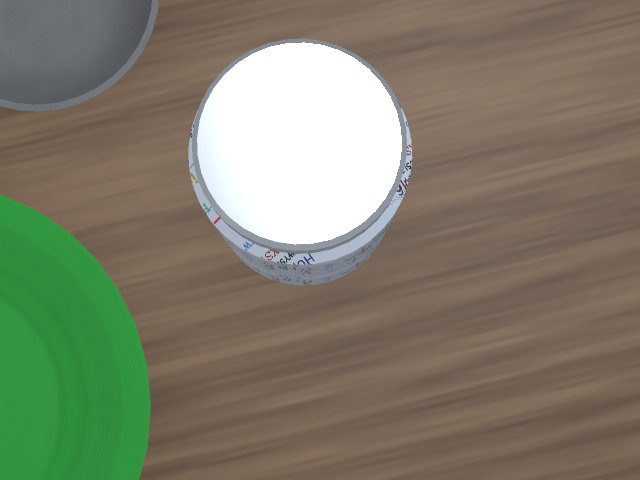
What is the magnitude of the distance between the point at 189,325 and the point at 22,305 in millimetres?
75

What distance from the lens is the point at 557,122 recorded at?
1.722 ft

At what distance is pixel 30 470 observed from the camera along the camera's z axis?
504 millimetres

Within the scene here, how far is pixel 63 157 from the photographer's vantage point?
0.523m

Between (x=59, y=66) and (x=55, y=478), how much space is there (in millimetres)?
185

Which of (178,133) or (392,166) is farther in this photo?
(178,133)

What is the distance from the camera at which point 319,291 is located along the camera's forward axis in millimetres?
516

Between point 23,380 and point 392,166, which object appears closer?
point 392,166

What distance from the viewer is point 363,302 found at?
516 mm

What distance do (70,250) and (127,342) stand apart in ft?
0.156

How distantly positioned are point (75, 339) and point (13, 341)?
0.097 ft

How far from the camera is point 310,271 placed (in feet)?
1.431

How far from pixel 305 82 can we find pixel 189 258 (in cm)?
15.1

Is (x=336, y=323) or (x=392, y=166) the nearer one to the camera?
(x=392, y=166)

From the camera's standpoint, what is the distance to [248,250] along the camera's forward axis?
404 mm

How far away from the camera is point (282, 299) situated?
51.6 cm

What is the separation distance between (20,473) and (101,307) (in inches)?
3.23

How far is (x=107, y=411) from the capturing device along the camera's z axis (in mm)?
497

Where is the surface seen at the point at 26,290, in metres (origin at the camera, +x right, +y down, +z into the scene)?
(-0.131, 0.022, 0.508)

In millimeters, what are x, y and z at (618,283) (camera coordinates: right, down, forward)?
(135, 20, 517)

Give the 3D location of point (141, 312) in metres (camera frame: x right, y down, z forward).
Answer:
(-0.081, 0.033, 0.515)
